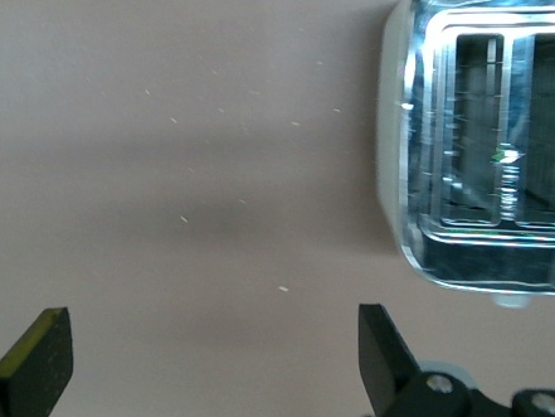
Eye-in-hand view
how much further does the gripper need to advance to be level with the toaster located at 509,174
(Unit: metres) 0.188 m.
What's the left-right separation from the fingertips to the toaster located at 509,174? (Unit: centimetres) Right by 20.2 cm.
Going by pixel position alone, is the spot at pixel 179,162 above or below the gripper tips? Above.
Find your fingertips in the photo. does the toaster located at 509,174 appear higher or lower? Higher.
